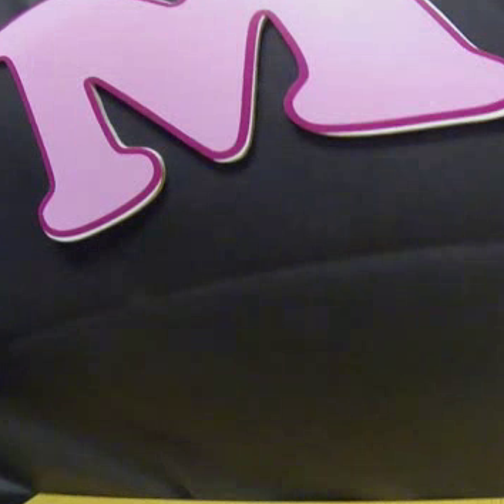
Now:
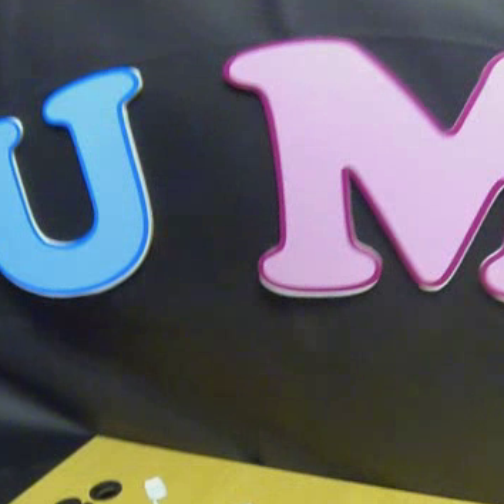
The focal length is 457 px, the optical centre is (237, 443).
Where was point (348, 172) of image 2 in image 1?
[92, 83]
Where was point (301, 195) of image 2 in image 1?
[55, 129]
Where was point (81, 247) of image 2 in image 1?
out of view
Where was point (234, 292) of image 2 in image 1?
[46, 267]
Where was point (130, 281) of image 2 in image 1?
out of view
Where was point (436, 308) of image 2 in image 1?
[252, 181]
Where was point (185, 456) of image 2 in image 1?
[113, 501]
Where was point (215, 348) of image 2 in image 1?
[56, 344]
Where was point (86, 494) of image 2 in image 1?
out of view
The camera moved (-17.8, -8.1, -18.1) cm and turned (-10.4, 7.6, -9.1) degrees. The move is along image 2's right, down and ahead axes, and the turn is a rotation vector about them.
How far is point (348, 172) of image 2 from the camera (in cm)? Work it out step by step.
Same point in image 1: (92, 83)
Lens distortion: too large to triangulate
Estimated depth ≈ 33.2 cm
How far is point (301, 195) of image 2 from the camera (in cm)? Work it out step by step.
Same point in image 1: (55, 129)
Lens distortion: too large to triangulate
Estimated depth ≈ 36.4 cm
